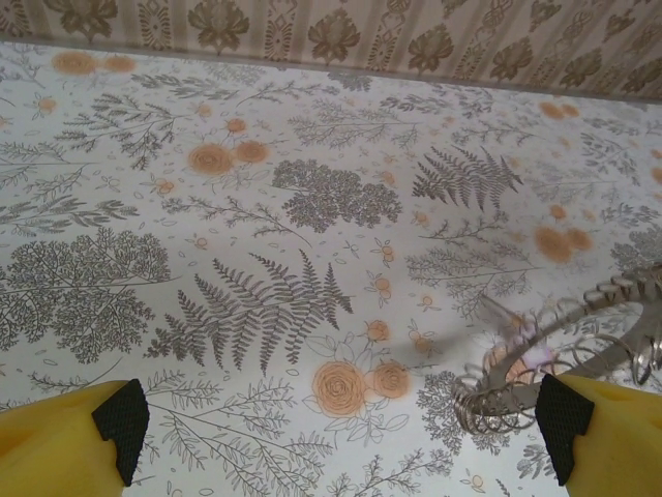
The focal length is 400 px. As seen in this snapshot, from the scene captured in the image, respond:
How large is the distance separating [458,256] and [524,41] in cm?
39.1

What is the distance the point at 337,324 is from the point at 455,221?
180mm

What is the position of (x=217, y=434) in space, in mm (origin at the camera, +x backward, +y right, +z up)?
(-260, -76, -120)

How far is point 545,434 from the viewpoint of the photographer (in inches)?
3.62

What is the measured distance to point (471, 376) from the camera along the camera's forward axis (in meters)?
0.33

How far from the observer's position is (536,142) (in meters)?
0.54

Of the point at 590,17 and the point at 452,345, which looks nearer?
the point at 452,345

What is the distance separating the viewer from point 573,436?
0.266 ft

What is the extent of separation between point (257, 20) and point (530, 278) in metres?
0.42

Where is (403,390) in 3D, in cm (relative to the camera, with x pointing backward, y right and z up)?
(-30.6, 5.3, -10.8)

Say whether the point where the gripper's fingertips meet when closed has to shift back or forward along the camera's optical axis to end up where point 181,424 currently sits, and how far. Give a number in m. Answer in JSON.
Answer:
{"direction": "forward", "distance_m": 0.164}

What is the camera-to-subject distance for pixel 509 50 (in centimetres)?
58.5

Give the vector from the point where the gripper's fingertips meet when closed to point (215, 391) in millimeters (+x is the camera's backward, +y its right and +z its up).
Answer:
(-180, -83, -63)

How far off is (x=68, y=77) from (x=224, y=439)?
0.38m

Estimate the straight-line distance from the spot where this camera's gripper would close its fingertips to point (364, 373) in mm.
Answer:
222

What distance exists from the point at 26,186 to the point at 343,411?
1.004ft

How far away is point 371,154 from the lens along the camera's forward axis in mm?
442

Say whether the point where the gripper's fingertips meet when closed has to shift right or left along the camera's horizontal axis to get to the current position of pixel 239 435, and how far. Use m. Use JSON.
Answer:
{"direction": "left", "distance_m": 0.064}

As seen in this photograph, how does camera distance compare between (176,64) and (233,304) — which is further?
(176,64)

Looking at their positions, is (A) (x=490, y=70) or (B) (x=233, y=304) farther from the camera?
(A) (x=490, y=70)

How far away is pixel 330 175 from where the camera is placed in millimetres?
409

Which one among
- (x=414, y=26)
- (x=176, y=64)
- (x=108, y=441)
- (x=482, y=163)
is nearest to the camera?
(x=108, y=441)

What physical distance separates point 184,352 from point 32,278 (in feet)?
0.40

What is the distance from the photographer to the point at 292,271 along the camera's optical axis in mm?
339

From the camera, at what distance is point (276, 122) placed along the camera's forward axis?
432 millimetres

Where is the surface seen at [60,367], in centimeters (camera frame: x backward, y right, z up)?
(-25.8, -17.8, -7.6)

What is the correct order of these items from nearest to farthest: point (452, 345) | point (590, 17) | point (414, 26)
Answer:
point (452, 345)
point (414, 26)
point (590, 17)
